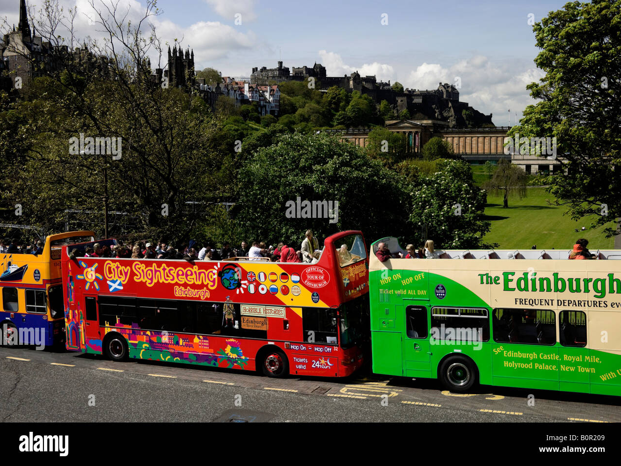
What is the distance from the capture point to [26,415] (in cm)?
1375

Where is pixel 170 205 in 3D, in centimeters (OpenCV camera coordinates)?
(-799, -157, 3201)

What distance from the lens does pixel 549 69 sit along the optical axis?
28953mm

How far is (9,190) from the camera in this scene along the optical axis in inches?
1545

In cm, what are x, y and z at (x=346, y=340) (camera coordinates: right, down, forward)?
(101, 299, 1560)

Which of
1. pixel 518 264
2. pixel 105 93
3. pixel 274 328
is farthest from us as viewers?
pixel 105 93

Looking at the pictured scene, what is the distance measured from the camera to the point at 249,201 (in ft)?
118

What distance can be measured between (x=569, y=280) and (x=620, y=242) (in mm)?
26436

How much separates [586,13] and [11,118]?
52.4 meters

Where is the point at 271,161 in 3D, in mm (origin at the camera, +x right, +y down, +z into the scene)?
(-2512, -4538, 35913)

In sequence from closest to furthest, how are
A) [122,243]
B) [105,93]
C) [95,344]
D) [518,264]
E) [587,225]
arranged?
1. [518,264]
2. [95,344]
3. [122,243]
4. [105,93]
5. [587,225]

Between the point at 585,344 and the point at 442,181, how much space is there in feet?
73.7

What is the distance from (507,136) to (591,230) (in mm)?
29488

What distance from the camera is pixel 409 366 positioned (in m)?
15.0

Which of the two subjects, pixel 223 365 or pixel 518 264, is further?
pixel 223 365

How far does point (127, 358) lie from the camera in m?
19.5

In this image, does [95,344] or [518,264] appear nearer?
[518,264]

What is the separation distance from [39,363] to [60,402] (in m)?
5.14

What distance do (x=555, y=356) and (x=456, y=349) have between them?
2357 millimetres

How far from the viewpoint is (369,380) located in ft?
54.2

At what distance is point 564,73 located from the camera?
28.0 meters

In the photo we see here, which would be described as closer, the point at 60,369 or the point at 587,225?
the point at 60,369

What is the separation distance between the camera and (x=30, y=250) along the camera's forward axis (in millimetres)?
23796
